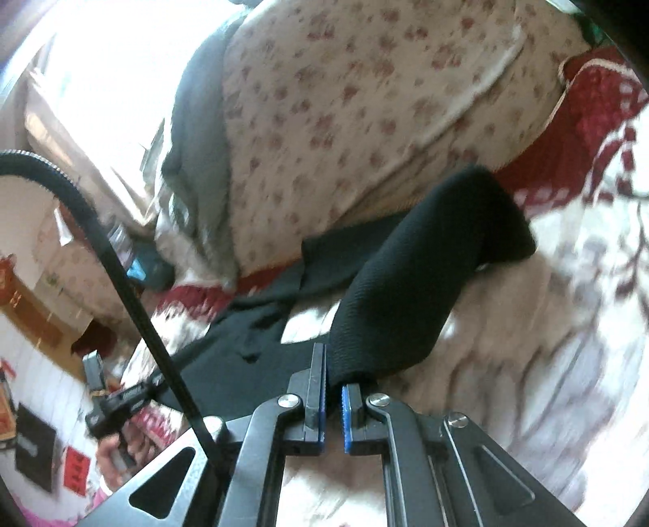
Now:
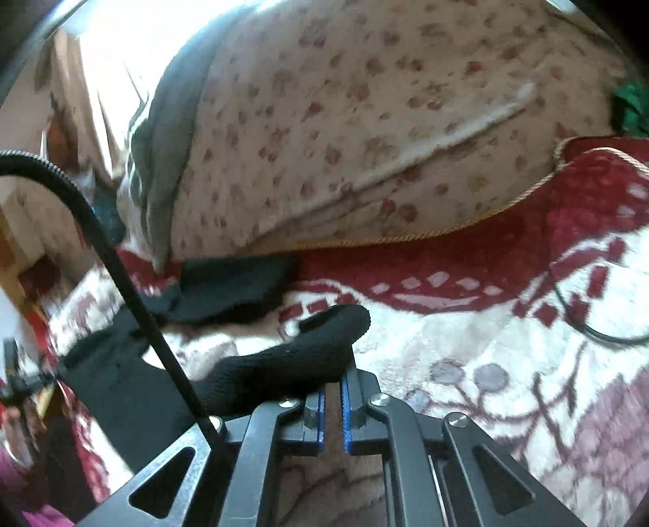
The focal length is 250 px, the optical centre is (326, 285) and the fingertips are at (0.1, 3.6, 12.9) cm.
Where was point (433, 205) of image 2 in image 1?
[488, 144]
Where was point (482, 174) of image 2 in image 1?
[515, 108]
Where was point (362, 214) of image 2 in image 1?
[434, 166]
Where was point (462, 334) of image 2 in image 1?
[560, 227]
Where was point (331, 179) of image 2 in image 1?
[396, 145]
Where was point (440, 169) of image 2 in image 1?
[482, 113]
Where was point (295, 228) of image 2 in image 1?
[374, 198]
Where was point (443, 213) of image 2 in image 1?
[498, 148]
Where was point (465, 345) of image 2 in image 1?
[566, 234]
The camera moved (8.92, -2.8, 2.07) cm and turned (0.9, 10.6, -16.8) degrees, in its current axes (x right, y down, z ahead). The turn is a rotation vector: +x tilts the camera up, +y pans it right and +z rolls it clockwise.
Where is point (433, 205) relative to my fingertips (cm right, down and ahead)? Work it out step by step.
Same point in image 1: (488, 144)
Lens distortion: too large to triangulate
Depth by eye ~ 26.6 cm
Right of the camera ~ 12.7 cm
Down from the camera ~ -9.6 cm
From the fingertips = (right, down, depth) - fingertips = (12.7, -9.6, 26.6) - (0.1, 3.6, 12.9) = (12.6, -13.2, 13.7) cm
Between the fingers? no
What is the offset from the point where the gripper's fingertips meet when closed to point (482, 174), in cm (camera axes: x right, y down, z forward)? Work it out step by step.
Same point in image 1: (515, 108)
Lens distortion: too large to triangulate
Depth by eye ~ 22.4 cm
Right of the camera ~ 17.8 cm
Down from the camera ~ -12.8 cm
From the fingertips = (right, down, depth) - fingertips = (17.8, -12.8, 22.4) - (0.1, 3.6, 12.9) = (17.7, -16.4, 9.5) cm
Between the fingers? no
